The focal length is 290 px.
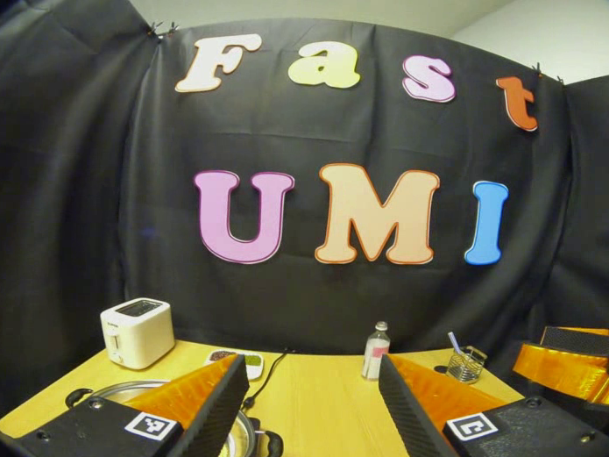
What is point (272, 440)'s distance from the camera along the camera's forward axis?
0.35 m

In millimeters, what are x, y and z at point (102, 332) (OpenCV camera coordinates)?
(-665, 373, 678)

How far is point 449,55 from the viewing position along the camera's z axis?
0.75 m

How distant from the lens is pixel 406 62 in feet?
2.50

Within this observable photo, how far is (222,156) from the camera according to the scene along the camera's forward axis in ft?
2.58

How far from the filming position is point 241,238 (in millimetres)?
786

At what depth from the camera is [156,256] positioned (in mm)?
800

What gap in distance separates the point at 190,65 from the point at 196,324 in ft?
3.35

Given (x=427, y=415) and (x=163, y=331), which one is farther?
(x=163, y=331)

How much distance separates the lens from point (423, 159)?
741mm

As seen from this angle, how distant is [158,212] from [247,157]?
0.35 meters

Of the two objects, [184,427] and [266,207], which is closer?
[184,427]

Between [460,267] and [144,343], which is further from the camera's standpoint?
[460,267]

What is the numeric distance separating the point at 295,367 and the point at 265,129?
0.76 metres

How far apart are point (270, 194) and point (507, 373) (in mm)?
1158

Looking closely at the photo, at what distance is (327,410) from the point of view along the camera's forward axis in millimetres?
470

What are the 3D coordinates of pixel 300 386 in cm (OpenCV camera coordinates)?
(-1.4, 42.3, 56.7)
